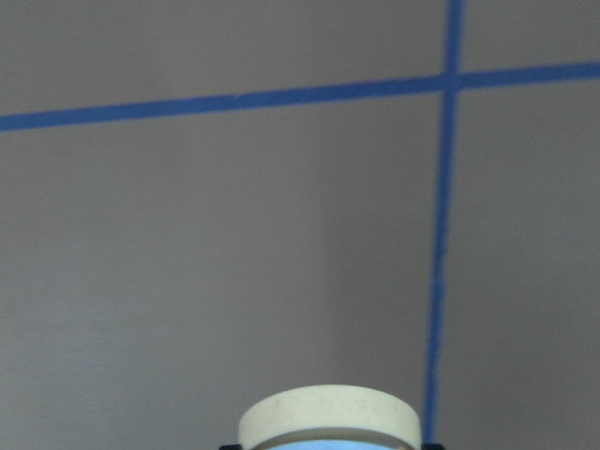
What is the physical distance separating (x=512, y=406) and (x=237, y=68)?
33.9 centimetres

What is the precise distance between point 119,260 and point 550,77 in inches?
12.55

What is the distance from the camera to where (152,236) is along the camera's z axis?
12.47 inches

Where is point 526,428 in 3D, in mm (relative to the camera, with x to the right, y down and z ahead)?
(192, 172, 368)

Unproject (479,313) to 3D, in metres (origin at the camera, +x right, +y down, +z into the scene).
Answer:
(0.136, 0.066, 0.329)

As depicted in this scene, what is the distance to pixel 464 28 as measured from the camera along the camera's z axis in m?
0.262

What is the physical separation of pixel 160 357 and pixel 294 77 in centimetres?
24.5

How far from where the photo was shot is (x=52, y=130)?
0.947 ft

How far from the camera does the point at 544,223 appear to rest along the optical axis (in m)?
0.303

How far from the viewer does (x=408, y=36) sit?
0.264 meters

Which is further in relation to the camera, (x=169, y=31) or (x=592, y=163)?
(x=592, y=163)

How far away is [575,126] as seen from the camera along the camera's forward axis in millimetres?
279

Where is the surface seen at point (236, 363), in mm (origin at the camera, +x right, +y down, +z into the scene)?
(-52, 112, 357)

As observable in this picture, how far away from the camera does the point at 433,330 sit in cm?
33.7

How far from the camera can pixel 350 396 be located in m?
0.146

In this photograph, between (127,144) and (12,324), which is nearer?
(127,144)

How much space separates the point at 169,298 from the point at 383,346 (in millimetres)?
172

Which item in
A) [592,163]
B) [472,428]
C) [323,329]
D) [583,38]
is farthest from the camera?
[472,428]

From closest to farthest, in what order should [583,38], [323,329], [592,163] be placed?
[583,38], [592,163], [323,329]

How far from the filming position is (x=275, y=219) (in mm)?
308

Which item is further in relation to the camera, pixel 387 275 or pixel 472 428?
pixel 472 428

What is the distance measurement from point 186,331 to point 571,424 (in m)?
0.331

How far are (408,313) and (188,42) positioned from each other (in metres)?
0.244
